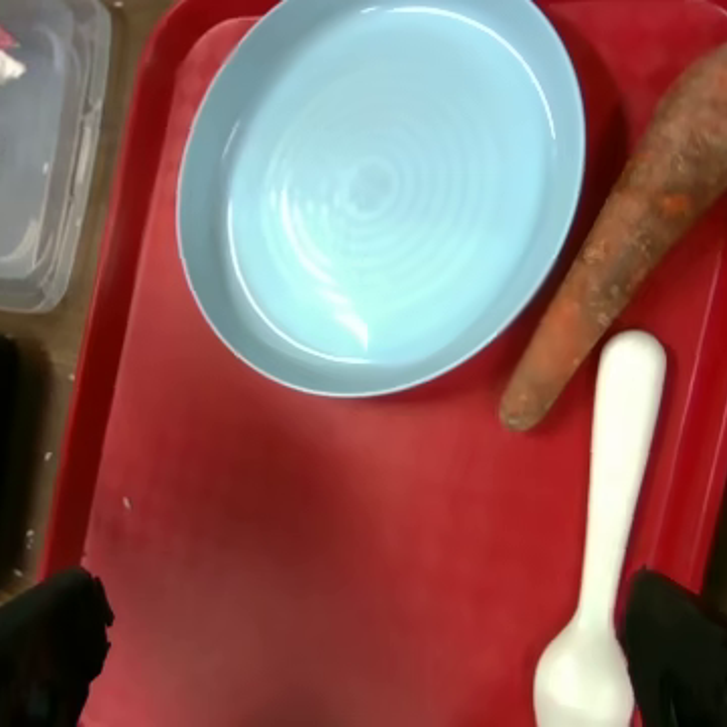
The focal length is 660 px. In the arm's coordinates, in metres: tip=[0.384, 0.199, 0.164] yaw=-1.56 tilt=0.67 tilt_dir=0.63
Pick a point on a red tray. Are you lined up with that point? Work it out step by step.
Red tray: pixel (227, 546)
Going straight down, the gripper lands at: (548, 495)
Gap right in the picture: about -0.151 m
Gap up in the picture: about -0.031 m
Picture right, in the arm's axes = (cos(yaw), sin(yaw)) = (cos(-1.56), sin(-1.56)) = (0.011, -1.000)
Picture up, in the arm's axes = (-sin(yaw), cos(yaw)) = (1.000, 0.011)
Move = gap right * picture right + gap up * picture up = -0.151 * (0.011, -1.000) + (-0.031) * (1.000, 0.011) = (-0.033, 0.151) m
New position = tip + move = (0.384, 0.199) + (-0.033, 0.151) = (0.351, 0.350) m
Length of the move = sqrt((-0.033)^2 + 0.151^2) = 0.155 m
Lined up (within 0.02 m)? 0.155 >= 0.02, so no
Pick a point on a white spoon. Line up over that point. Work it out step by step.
White spoon: pixel (606, 528)
Going straight down, the gripper lands at: (548, 495)
Gap right in the picture: about 0.021 m
Gap up in the picture: about -0.009 m
Picture right, in the arm's axes = (cos(yaw), sin(yaw)) = (cos(-1.56), sin(-1.56)) = (0.011, -1.000)
Picture up, in the arm's axes = (-sin(yaw), cos(yaw)) = (1.000, 0.011)
Move = gap right * picture right + gap up * picture up = 0.021 * (0.011, -1.000) + (-0.009) * (1.000, 0.011) = (-0.009, -0.021) m
New position = tip + move = (0.384, 0.199) + (-0.009, -0.021) = (0.375, 0.178) m
Length of the move = sqrt((-0.009)^2 + (-0.021)^2) = 0.023 m
Lined up already (within 0.02 m)? 0.023 >= 0.02, so no
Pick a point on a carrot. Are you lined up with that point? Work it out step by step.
Carrot: pixel (651, 223)
Going straight down, the gripper lands at: (548, 495)
Gap right in the picture: about 0.039 m
Gap up in the picture: about 0.092 m
Picture right, in the arm's axes = (cos(yaw), sin(yaw)) = (cos(-1.56), sin(-1.56)) = (0.011, -1.000)
Picture up, in the arm's axes = (-sin(yaw), cos(yaw)) = (1.000, 0.011)
Move = gap right * picture right + gap up * picture up = 0.039 * (0.011, -1.000) + 0.092 * (1.000, 0.011) = (0.092, -0.038) m
New position = tip + move = (0.384, 0.199) + (0.092, -0.038) = (0.476, 0.161) m
Length of the move = sqrt(0.092^2 + (-0.038)^2) = 0.100 m
Lined up (within 0.02 m)? 0.100 >= 0.02, so no
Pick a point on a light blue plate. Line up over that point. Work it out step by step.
Light blue plate: pixel (382, 192)
Going straight down, the gripper lands at: (548, 495)
Gap right in the picture: about -0.068 m
Gap up in the picture: about 0.127 m
Picture right, in the arm's axes = (cos(yaw), sin(yaw)) = (cos(-1.56), sin(-1.56)) = (0.011, -1.000)
Picture up, in the arm's axes = (-sin(yaw), cos(yaw)) = (1.000, 0.011)
Move = gap right * picture right + gap up * picture up = -0.068 * (0.011, -1.000) + 0.127 * (1.000, 0.011) = (0.126, 0.069) m
New position = tip + move = (0.384, 0.199) + (0.126, 0.069) = (0.510, 0.268) m
Length of the move = sqrt(0.126^2 + 0.069^2) = 0.144 m
Lined up already (within 0.02 m)? 0.144 >= 0.02, so no
